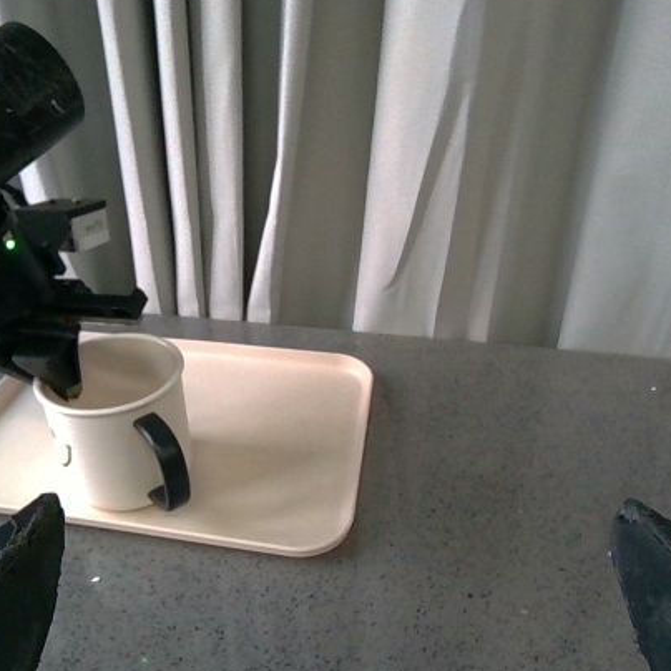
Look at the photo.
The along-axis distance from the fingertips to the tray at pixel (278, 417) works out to 36.0 centimeters.
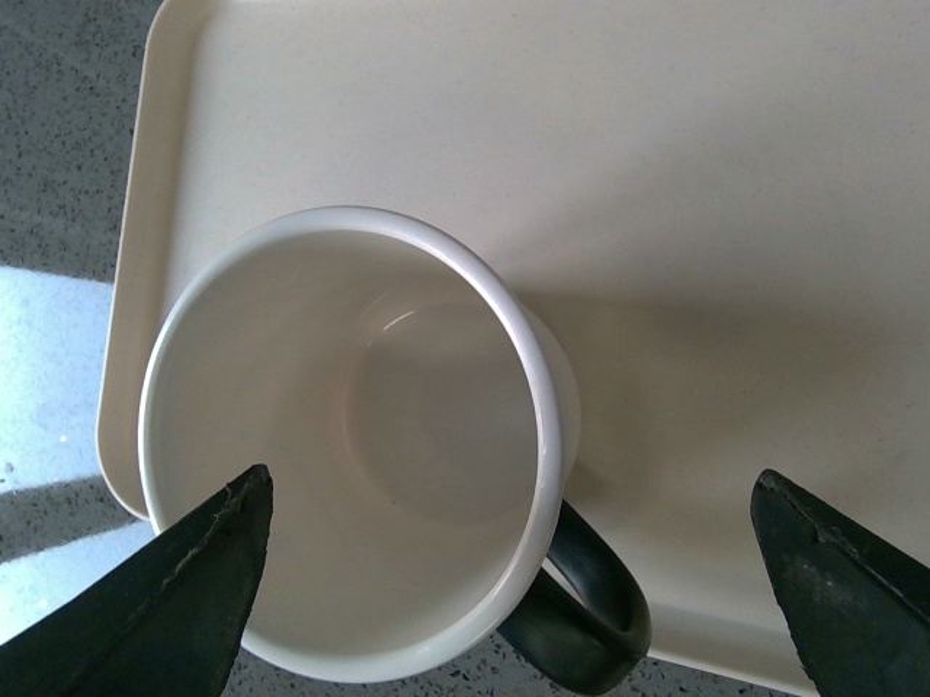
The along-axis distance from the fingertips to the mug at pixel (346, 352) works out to 9.2 centimeters.
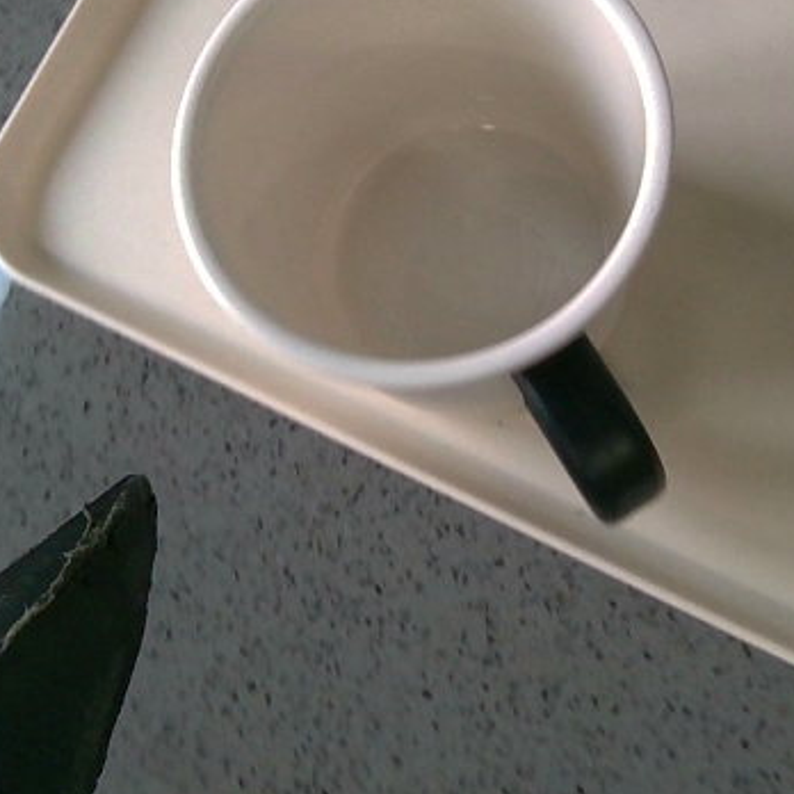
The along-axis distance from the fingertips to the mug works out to 16.8 centimeters.
